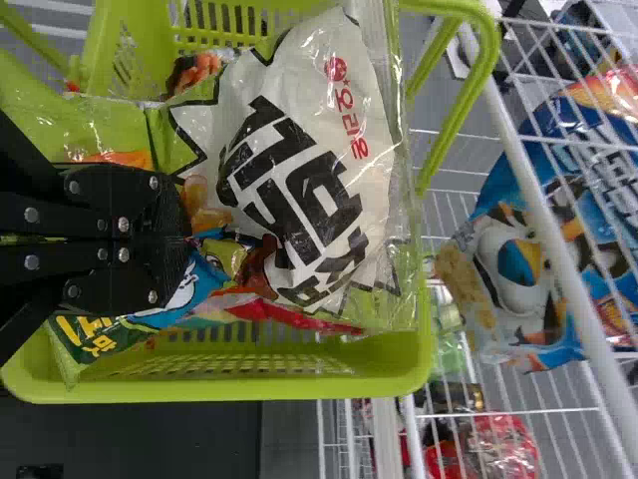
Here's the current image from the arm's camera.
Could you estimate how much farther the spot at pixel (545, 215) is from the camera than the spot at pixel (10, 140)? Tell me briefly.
About 6.2 in further away.

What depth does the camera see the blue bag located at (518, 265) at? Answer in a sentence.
It's 16.7 in away.

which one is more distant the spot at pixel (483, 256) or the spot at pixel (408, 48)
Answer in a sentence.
The spot at pixel (408, 48) lies farther out.

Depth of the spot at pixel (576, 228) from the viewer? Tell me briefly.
Depth: 15.0 in.

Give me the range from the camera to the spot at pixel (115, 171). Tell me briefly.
Close to 5.0 in.

